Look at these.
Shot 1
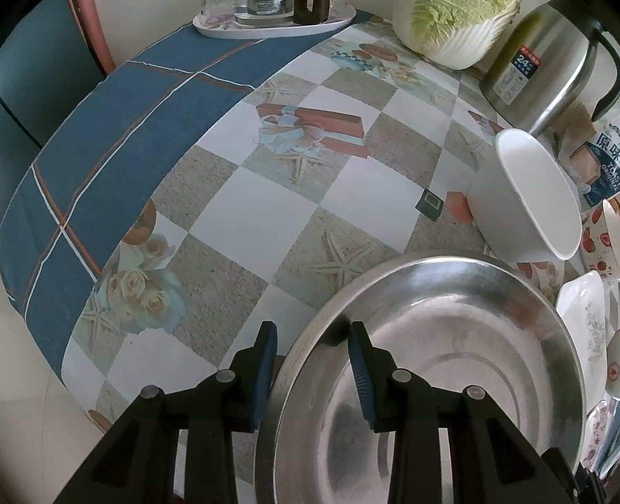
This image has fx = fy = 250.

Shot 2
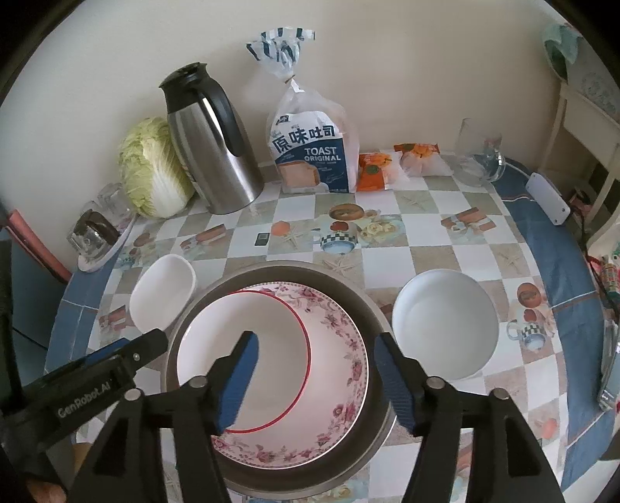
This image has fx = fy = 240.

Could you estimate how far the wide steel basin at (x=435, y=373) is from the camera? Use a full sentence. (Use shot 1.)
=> Seen from the camera, the wide steel basin at (x=435, y=373) lies at a depth of 123 millimetres.
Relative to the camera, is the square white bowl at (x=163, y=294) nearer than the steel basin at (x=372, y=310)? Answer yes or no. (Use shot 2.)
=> no
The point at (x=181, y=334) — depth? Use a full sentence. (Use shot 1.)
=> The distance from the camera to the point at (x=181, y=334) comes out to 136 millimetres.
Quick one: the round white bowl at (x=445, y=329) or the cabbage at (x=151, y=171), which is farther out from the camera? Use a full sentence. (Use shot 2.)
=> Seen from the camera, of the cabbage at (x=151, y=171) and the round white bowl at (x=445, y=329) the further one is the cabbage.
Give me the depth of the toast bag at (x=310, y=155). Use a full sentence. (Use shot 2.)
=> As far as I can tell, the toast bag at (x=310, y=155) is 322 millimetres from the camera.
